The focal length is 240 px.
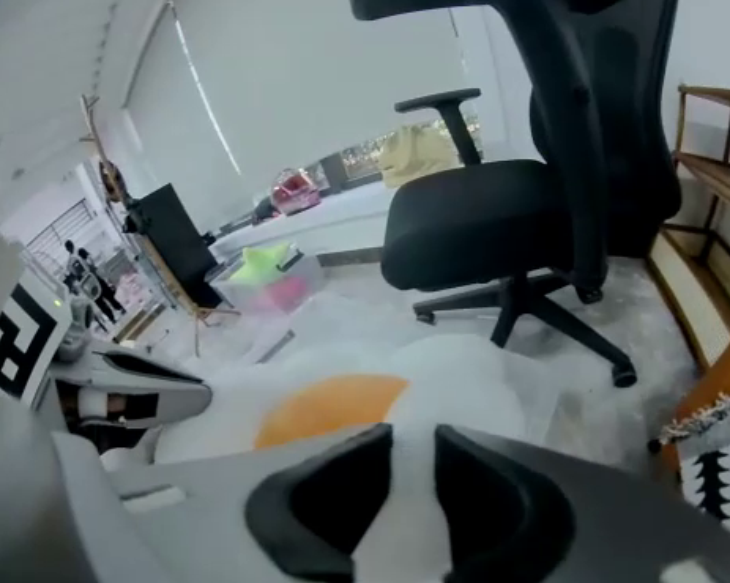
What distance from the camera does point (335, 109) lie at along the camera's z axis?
1.103 m

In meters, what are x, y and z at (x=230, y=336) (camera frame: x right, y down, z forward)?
(-0.831, 0.263, 1.415)

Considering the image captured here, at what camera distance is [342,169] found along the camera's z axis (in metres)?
1.427

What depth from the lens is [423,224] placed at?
36.3cm

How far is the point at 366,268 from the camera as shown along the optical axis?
1.388 metres

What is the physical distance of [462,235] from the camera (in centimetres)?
30.7

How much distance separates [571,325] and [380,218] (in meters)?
0.962

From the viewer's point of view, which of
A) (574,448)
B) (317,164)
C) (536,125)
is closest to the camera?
(574,448)

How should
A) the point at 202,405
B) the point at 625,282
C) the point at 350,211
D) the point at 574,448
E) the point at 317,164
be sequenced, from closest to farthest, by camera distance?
the point at 202,405 < the point at 574,448 < the point at 625,282 < the point at 350,211 < the point at 317,164

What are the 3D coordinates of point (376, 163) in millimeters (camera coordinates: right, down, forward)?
(46, -739, 1311)

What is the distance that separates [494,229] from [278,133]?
1568mm

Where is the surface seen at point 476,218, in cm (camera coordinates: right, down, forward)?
(15.8, -10.9, 31.6)

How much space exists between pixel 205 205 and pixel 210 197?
16.9 cm

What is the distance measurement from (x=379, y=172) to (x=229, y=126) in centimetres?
120.1

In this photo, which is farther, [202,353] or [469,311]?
[202,353]

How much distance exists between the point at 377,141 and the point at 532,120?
82.5 centimetres

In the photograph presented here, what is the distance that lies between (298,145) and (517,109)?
3.892 ft

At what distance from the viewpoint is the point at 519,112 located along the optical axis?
0.611m

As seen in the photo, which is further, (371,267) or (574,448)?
(371,267)

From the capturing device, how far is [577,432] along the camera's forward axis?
0.351 metres

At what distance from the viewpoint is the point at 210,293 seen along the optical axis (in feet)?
6.161

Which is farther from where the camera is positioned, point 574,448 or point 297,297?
point 297,297

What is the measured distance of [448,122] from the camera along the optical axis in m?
0.593
